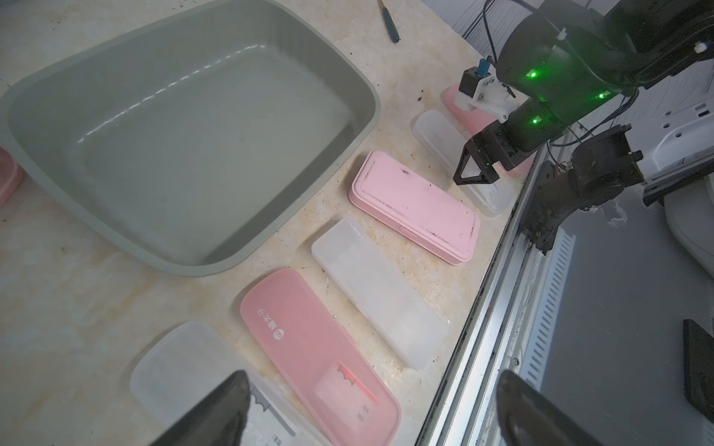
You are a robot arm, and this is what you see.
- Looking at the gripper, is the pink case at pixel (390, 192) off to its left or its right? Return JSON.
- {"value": "right"}
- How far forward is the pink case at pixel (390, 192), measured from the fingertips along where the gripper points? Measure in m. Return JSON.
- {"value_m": 0.276}
